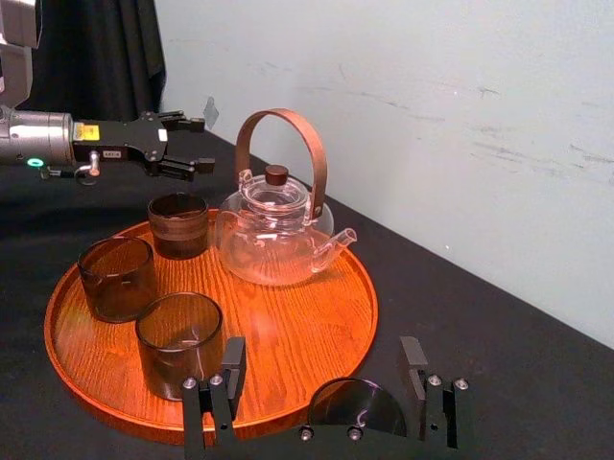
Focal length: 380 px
the spot at (56, 442) camera distance ... 0.267 m
lens-to-spot at (37, 307) distance ... 0.377 m
the spot at (441, 169) observed depth ... 0.504 m
the spot at (441, 169)–the spot at (37, 307) distance ... 0.495 m
farther from viewpoint the spot at (13, 266) vs the spot at (167, 192) ... the spot at (167, 192)
